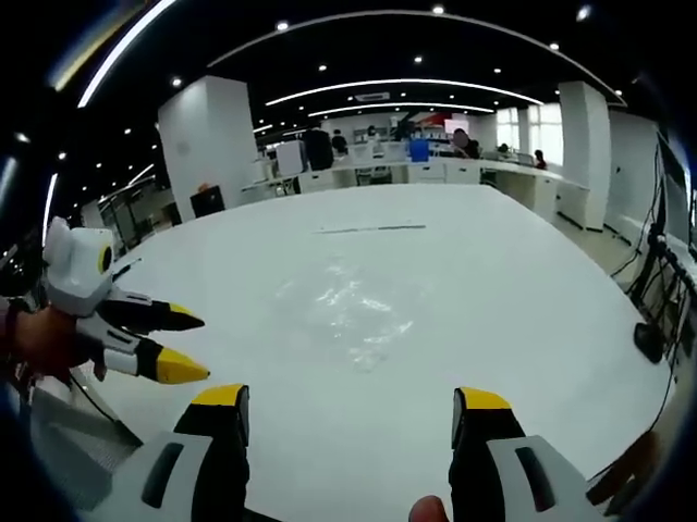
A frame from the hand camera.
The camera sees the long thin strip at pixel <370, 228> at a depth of 57.0 cm.
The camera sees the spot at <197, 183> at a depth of 207.3 cm.
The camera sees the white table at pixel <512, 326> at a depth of 23.3 cm.
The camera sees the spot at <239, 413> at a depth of 7.2 cm.
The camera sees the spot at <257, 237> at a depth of 64.8 cm.
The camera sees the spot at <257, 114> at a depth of 387.4 cm.
